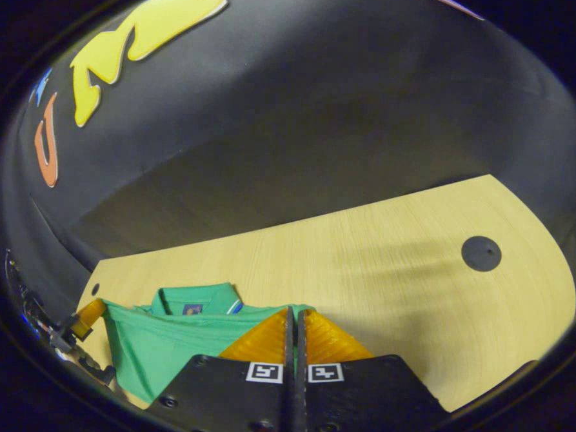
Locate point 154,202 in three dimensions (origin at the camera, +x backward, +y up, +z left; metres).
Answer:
(-0.292, 0.025, 0.222)

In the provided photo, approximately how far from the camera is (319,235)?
0.925 feet

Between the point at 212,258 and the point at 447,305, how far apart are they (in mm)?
330

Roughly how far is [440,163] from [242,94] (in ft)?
0.904

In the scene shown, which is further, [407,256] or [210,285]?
[210,285]

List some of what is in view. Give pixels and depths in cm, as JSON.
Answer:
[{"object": "collar", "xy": [196, 297], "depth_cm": 24.8}, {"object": "green shirt", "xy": [167, 344], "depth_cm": 18.3}]

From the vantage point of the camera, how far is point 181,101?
6.94 inches

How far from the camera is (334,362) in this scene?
0.069 meters

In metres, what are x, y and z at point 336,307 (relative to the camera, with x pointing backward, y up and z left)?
(-0.189, -0.107, -0.048)

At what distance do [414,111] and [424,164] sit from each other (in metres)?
0.090

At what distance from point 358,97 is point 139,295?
1.617 ft

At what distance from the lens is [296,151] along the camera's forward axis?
0.751 ft

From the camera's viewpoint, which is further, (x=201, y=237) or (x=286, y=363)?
(x=201, y=237)

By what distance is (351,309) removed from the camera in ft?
0.595

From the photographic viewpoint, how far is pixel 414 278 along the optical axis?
0.179 m

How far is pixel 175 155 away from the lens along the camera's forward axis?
0.229m

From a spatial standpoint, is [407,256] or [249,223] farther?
[249,223]

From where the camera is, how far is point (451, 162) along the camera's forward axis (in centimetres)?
22.2
